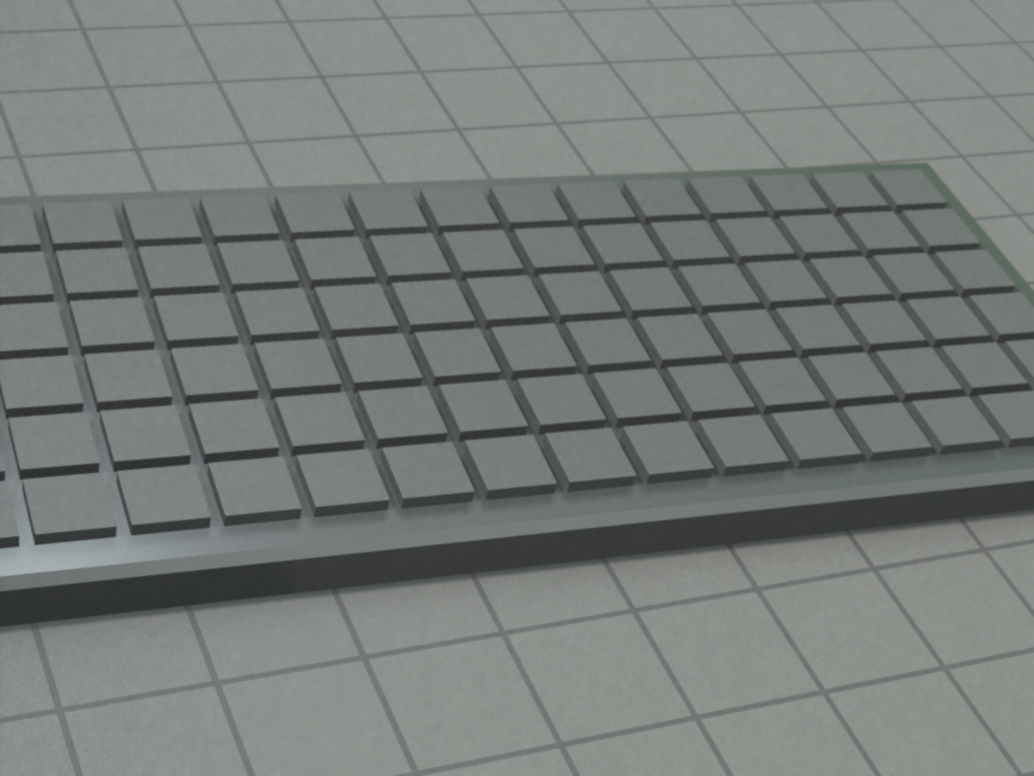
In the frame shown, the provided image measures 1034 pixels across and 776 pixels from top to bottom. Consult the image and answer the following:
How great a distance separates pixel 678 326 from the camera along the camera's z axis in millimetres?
488

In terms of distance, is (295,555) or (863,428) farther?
(863,428)

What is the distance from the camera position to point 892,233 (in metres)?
0.54

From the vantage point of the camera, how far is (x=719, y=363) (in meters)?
0.48

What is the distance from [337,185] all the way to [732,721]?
0.18 meters

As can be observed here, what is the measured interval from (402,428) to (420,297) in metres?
0.05

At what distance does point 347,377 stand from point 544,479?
53mm

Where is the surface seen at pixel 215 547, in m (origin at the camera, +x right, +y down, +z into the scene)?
(-0.061, 0.032, 0.405)

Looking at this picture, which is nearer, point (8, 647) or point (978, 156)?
point (8, 647)

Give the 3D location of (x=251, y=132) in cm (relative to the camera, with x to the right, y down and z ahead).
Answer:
(-7.3, -7.0, 55.0)

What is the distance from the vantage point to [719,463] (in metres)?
0.45

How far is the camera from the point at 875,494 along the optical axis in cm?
45.9

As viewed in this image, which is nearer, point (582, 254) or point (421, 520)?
point (421, 520)

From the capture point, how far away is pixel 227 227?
1.591 feet

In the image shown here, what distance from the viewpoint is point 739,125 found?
0.60 m

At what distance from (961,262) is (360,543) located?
202mm

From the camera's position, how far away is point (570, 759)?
39.8cm

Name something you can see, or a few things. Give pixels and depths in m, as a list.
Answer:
- keyboard (490, 377): 0.462 m
